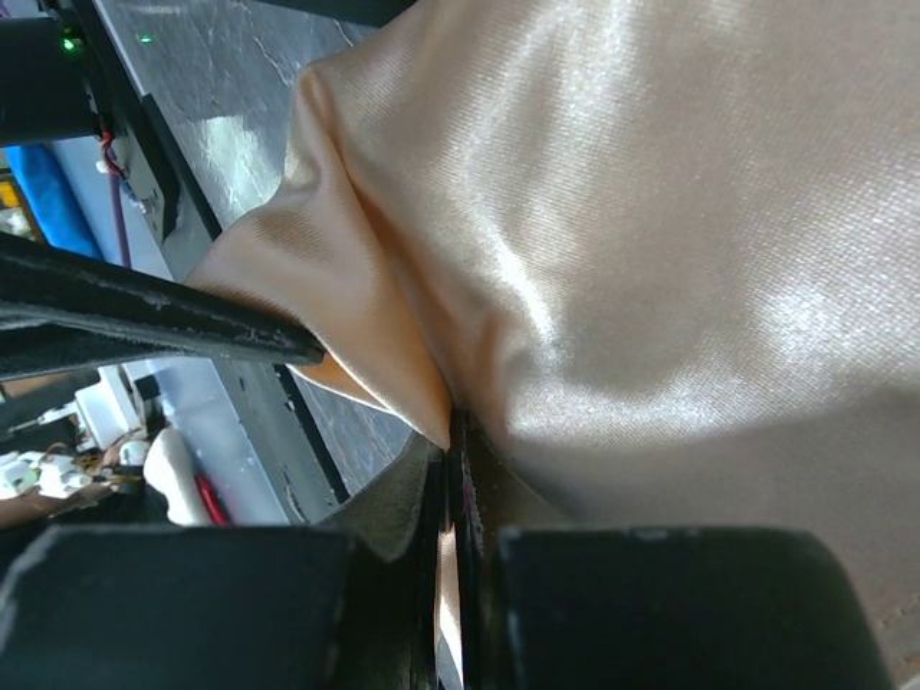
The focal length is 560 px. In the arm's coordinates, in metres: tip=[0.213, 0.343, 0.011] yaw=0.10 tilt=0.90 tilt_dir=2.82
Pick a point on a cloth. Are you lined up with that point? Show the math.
Cloth: pixel (614, 229)
Spot straight below the gripper: (466, 415)
Gap right in the picture ≈ 0.040 m
Gap up in the picture ≈ 0.063 m
Picture right, in the arm's axes = (cos(yaw), sin(yaw)) = (cos(0.10), sin(0.10)) = (0.995, 0.100)
Picture up, in the arm's axes = (-sin(yaw), cos(yaw)) = (-0.100, 0.995)
Move = gap right × picture right + gap up × picture up = 0.040 × (0.995, 0.100) + 0.063 × (-0.100, 0.995) = (0.034, 0.067) m
Target = tip + move = (0.213, 0.343) + (0.034, 0.067) = (0.247, 0.410) m
Length of the move = √(0.034² + 0.067²) = 0.075 m
Lined up (within 0.02 m)? 0.075 ≥ 0.02, so no
